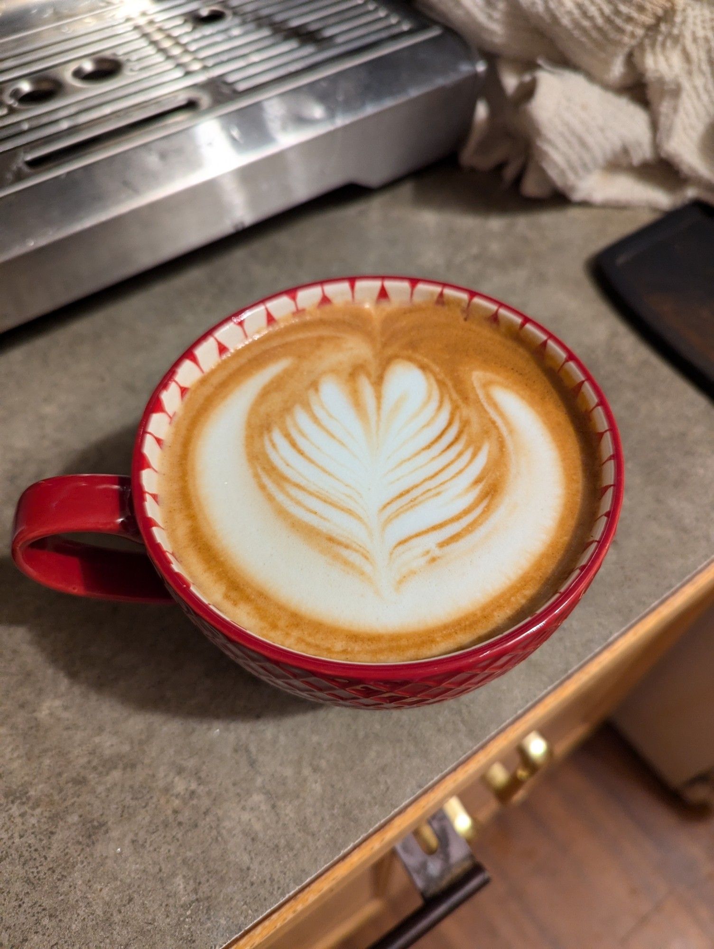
Does the mug rim have a width larger than 20 cm?
A. No B. Yes
A
Which is closest to the camera between the mug rim and the mug handle?
A. the mug rim B. the mug handle
A
